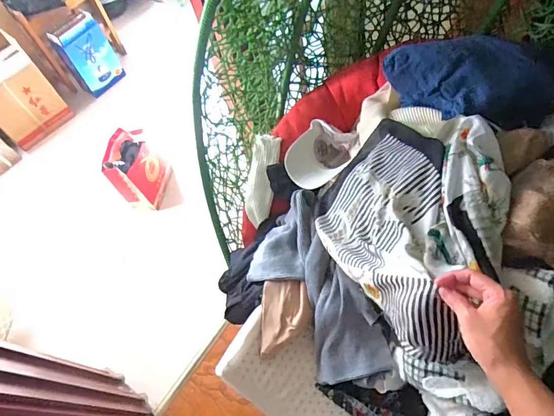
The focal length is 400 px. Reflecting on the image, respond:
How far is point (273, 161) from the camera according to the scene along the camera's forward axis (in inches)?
42.32

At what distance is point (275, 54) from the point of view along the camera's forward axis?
3.157 feet

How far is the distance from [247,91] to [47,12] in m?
1.629

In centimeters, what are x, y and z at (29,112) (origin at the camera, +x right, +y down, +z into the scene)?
(-119.4, -46.2, 194.3)

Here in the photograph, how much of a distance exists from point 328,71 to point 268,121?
8.16 inches

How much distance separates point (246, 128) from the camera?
1.057m

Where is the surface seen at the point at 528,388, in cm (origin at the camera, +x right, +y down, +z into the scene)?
(24.5, 17.6, 39.1)

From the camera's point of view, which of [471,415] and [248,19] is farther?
[248,19]

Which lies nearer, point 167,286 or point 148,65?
point 167,286

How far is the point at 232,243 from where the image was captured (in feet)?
3.557

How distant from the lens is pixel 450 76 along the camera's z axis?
0.831 metres

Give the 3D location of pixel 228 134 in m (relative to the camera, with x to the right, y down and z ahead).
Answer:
(-0.124, -0.186, 1.016)

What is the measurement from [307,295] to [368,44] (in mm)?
664

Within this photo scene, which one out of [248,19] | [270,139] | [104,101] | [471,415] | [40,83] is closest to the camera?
[471,415]

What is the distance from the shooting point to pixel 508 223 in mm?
637

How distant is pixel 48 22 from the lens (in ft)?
6.594

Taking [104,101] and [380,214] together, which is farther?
[104,101]

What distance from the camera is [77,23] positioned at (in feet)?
6.675

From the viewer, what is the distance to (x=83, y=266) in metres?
1.924

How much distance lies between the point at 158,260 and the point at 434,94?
172.4 centimetres

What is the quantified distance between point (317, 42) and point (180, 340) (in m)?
1.734

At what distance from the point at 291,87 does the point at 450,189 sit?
0.567 metres

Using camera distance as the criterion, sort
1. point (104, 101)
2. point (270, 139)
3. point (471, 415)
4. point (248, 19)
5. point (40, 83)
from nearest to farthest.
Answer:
point (471, 415)
point (248, 19)
point (270, 139)
point (40, 83)
point (104, 101)
